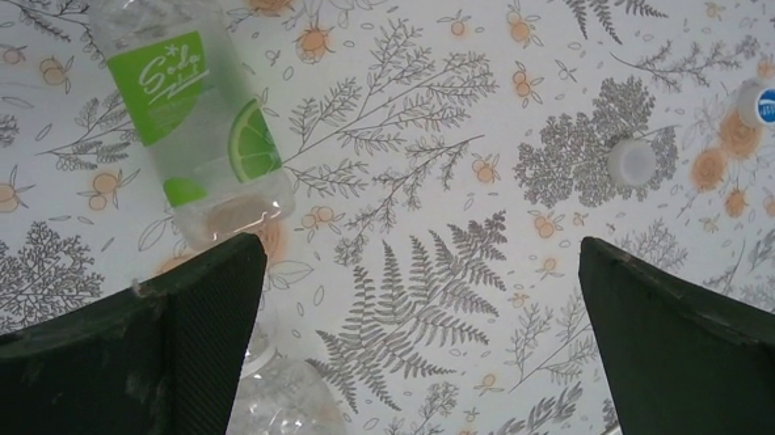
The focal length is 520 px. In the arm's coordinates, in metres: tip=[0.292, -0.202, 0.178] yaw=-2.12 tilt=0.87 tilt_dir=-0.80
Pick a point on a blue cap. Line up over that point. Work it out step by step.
Blue cap: pixel (769, 104)
Going straight down, the gripper lands at: (344, 201)
Error right in the image ≈ 0.312 m
Error up in the image ≈ 0.065 m
Image right, in the arm's axes = (cos(yaw), sin(yaw)) = (cos(-2.12), sin(-2.12)) = (-0.522, -0.853)
Image up, in the arm's axes = (-sin(yaw), cos(yaw)) = (0.853, -0.522)
Move = error right × image right + error up × image up = 0.312 × (-0.522, -0.853) + 0.065 × (0.853, -0.522) = (-0.107, -0.300) m
New position = tip + move = (0.292, -0.202) + (-0.107, -0.300) = (0.185, -0.502) m
Distance to move = √((-0.107)² + (-0.300)²) = 0.319 m
Lined up already (within 0.02 m)? 0.319 ≥ 0.02, so no
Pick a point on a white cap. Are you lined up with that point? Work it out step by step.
White cap: pixel (631, 161)
Going straight down, the gripper lands at: (344, 201)
Error right in the image ≈ 0.195 m
Error up in the image ≈ 0.023 m
Image right, in the arm's axes = (cos(yaw), sin(yaw)) = (cos(-2.12), sin(-2.12)) = (-0.522, -0.853)
Image up, in the arm's axes = (-sin(yaw), cos(yaw)) = (0.853, -0.522)
Move = error right × image right + error up × image up = 0.195 × (-0.522, -0.853) + 0.023 × (0.853, -0.522) = (-0.082, -0.178) m
New position = tip + move = (0.292, -0.202) + (-0.082, -0.178) = (0.210, -0.380) m
Distance to move = √((-0.082)² + (-0.178)²) = 0.196 m
Lined up (within 0.02 m)? 0.196 ≥ 0.02, so no
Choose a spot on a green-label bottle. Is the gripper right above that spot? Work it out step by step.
Green-label bottle: pixel (198, 114)
Going straight down, the gripper lands at: (344, 201)
Error right in the image ≈ -0.074 m
Error up in the image ≈ 0.046 m
Image right, in the arm's axes = (cos(yaw), sin(yaw)) = (cos(-2.12), sin(-2.12)) = (-0.522, -0.853)
Image up, in the arm's axes = (-sin(yaw), cos(yaw)) = (0.853, -0.522)
Move = error right × image right + error up × image up = -0.074 × (-0.522, -0.853) + 0.046 × (0.853, -0.522) = (0.078, 0.039) m
New position = tip + move = (0.292, -0.202) + (0.078, 0.039) = (0.370, -0.163) m
Distance to move = √(0.078² + 0.039²) = 0.087 m
Lined up (within 0.02 m)? 0.087 ≥ 0.02, so no
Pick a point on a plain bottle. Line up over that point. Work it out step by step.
Plain bottle: pixel (282, 429)
Going straight down, the gripper lands at: (344, 201)
Error right in the image ≈ -0.039 m
Error up in the image ≈ -0.139 m
Image right, in the arm's axes = (cos(yaw), sin(yaw)) = (cos(-2.12), sin(-2.12)) = (-0.522, -0.853)
Image up, in the arm's axes = (-sin(yaw), cos(yaw)) = (0.853, -0.522)
Move = error right × image right + error up × image up = -0.039 × (-0.522, -0.853) + (-0.139) × (0.853, -0.522) = (-0.098, 0.106) m
New position = tip + move = (0.292, -0.202) + (-0.098, 0.106) = (0.194, -0.096) m
Distance to move = √((-0.098)² + 0.106²) = 0.144 m
Lined up already (within 0.02 m)? 0.144 ≥ 0.02, so no
